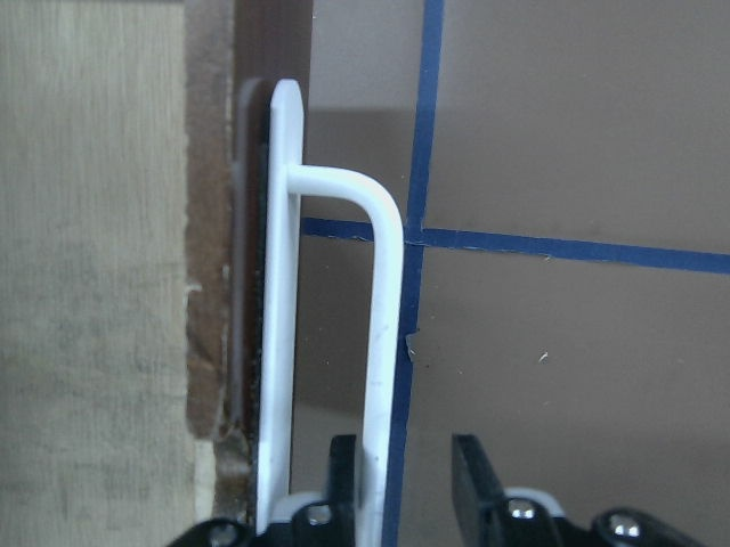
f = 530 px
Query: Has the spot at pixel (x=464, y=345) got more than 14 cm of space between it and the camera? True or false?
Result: true
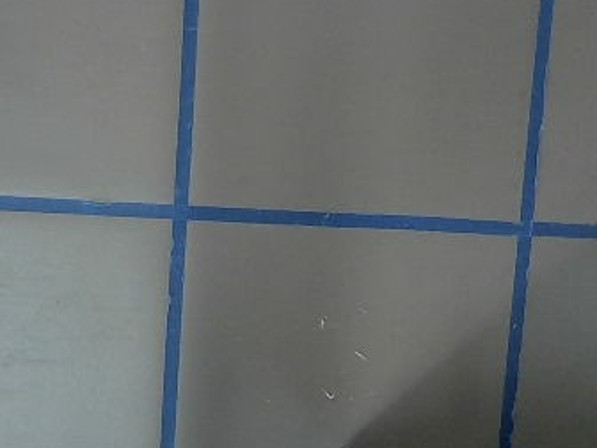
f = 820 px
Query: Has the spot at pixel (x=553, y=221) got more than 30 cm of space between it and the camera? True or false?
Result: true
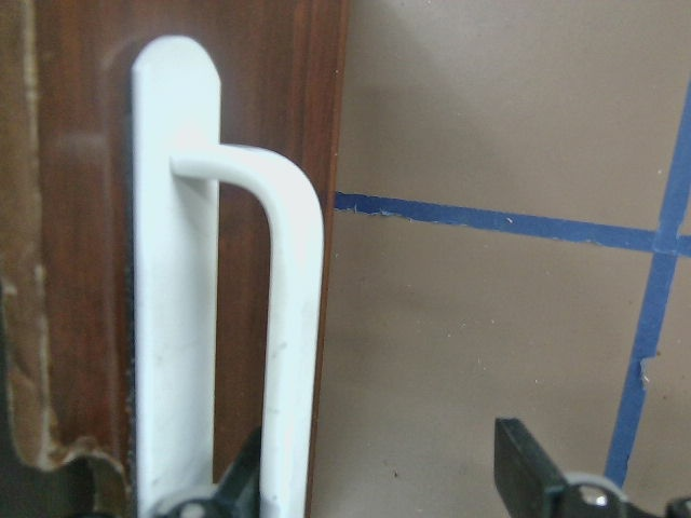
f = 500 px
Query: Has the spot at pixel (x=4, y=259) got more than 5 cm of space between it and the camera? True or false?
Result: true
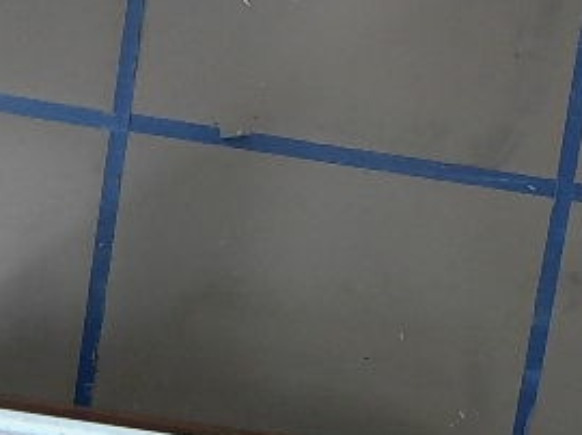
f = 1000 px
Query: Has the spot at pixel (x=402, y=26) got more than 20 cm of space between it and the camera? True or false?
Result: true
